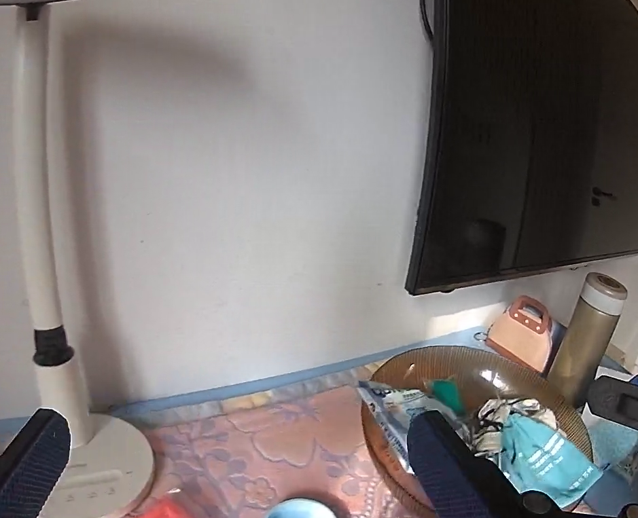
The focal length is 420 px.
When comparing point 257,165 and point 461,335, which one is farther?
point 461,335

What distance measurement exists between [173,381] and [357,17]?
0.47 m

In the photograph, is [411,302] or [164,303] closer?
[164,303]

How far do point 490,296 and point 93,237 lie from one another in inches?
25.12

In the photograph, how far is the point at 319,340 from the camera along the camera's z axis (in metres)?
0.54

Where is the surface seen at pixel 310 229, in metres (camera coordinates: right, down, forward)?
(-0.009, -0.033, 0.472)

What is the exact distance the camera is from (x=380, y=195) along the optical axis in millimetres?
504

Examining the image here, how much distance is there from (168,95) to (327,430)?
375mm

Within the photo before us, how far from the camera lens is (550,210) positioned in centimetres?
53.1

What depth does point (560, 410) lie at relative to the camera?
409 mm

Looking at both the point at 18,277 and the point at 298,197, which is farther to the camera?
the point at 298,197

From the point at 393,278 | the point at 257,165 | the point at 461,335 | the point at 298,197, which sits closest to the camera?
the point at 257,165

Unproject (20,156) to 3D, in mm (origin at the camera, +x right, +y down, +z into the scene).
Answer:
(-221, -85, 251)

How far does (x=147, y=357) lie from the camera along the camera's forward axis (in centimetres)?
42.6

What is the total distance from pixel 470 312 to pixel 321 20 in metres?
0.52

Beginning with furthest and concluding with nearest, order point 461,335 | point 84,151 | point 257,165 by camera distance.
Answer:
point 461,335 → point 257,165 → point 84,151

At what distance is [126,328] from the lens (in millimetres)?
401

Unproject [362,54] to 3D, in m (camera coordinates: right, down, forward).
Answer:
(0.056, -0.225, 0.423)

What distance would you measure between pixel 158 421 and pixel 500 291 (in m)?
0.61

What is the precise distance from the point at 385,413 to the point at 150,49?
39.1cm

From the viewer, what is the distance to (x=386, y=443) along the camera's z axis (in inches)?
14.00

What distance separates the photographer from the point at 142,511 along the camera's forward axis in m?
0.29

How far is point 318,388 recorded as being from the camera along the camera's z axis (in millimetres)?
508
